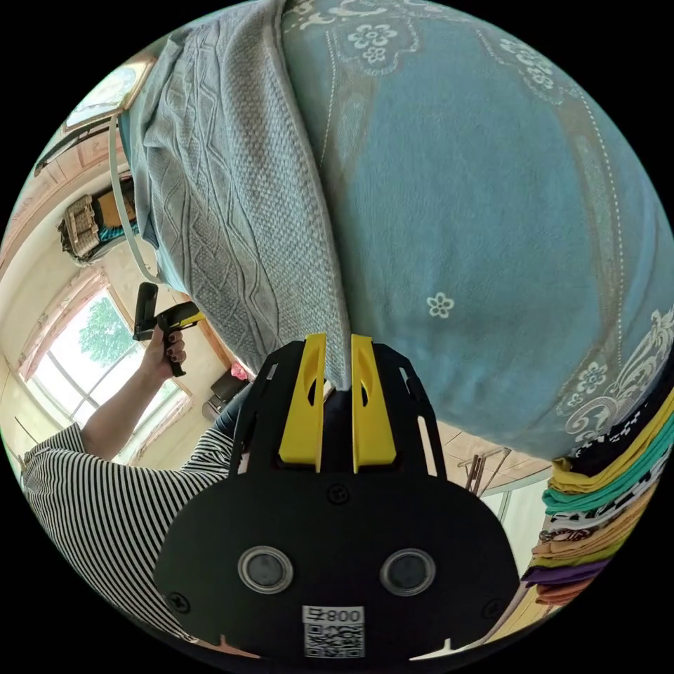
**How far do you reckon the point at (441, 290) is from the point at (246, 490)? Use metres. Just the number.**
0.15

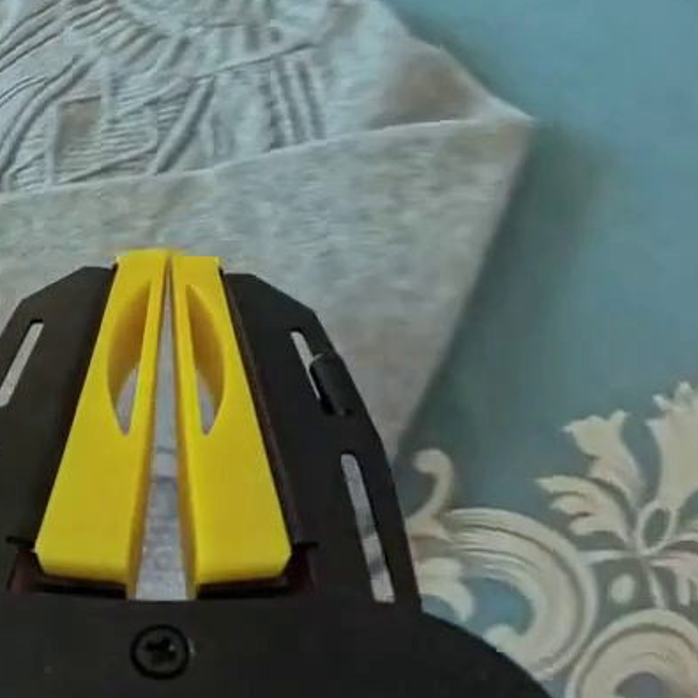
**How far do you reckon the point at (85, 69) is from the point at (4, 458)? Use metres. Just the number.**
0.31

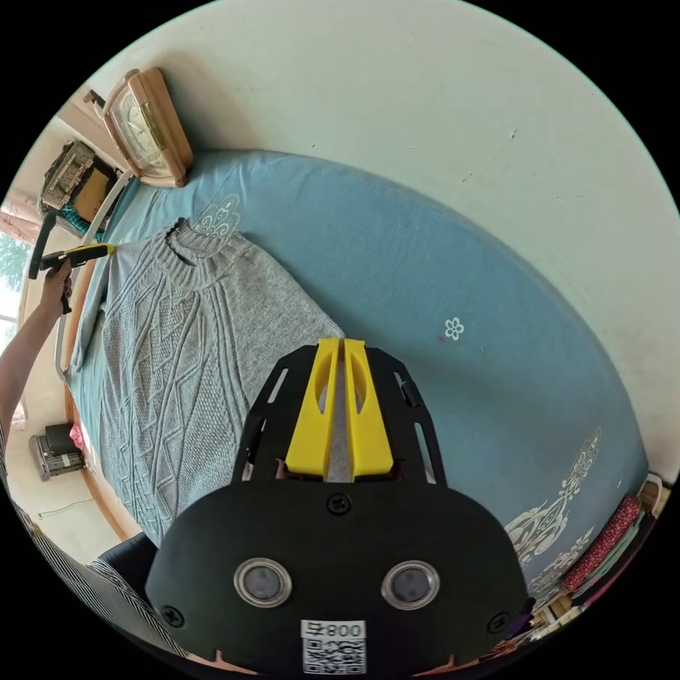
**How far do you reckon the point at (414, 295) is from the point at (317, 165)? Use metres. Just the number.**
0.26

